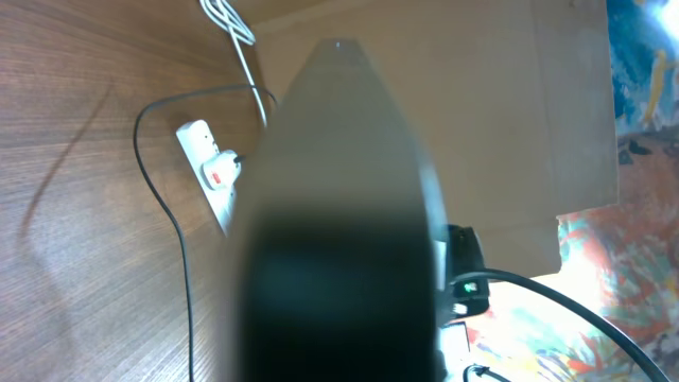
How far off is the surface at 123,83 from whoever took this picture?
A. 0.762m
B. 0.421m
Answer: B
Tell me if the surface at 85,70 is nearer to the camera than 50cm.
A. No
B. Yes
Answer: B
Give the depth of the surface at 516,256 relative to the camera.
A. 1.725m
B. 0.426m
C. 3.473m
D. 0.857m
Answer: D
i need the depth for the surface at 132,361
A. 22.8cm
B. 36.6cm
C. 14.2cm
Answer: B
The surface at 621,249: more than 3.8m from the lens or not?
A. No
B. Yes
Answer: A
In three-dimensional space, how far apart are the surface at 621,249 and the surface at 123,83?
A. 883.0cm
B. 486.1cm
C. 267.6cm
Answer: C
